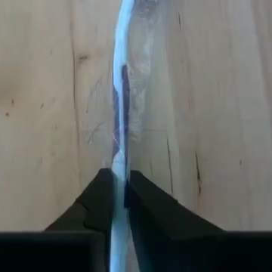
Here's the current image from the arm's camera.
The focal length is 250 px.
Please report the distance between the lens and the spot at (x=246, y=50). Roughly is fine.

11 centimetres

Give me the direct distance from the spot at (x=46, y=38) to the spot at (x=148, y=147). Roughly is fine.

6 centimetres

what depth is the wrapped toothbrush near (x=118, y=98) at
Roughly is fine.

10 centimetres

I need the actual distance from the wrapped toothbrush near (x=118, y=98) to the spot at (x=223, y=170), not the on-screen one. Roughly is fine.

5 centimetres

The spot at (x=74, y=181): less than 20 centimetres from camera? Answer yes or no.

Yes

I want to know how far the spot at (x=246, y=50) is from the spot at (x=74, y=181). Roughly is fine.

9 centimetres

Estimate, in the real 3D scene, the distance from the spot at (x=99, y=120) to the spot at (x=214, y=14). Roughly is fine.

7 centimetres

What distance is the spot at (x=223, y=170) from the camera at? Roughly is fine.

10 centimetres

